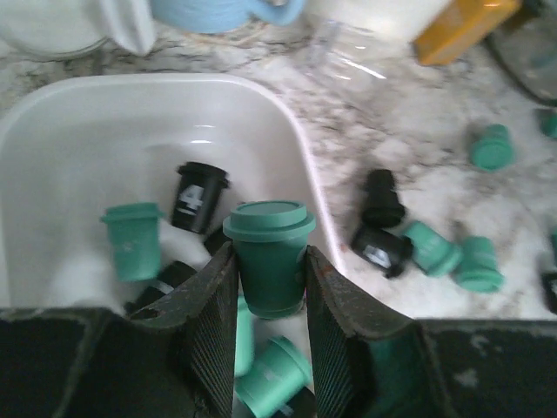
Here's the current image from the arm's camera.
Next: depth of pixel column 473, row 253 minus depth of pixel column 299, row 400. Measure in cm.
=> 8.0
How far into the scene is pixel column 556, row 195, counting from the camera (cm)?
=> 37.6
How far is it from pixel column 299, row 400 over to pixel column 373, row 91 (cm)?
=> 26.9
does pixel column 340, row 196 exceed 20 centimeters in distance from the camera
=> yes
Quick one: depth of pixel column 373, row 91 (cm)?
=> 32.4
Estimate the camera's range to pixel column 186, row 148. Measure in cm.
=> 24.4
